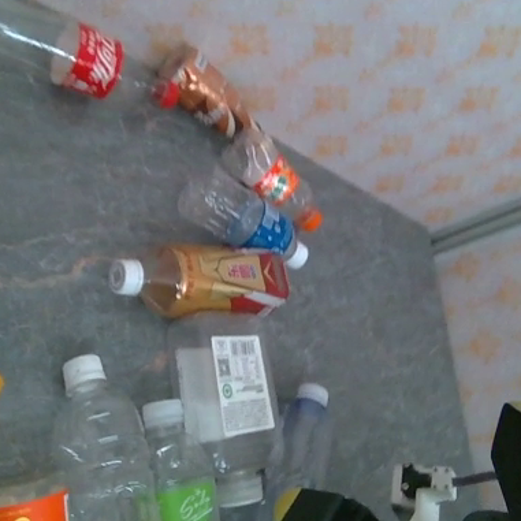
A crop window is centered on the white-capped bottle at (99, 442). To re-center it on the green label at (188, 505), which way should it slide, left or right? right
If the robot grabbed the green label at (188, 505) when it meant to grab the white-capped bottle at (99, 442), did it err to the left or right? right
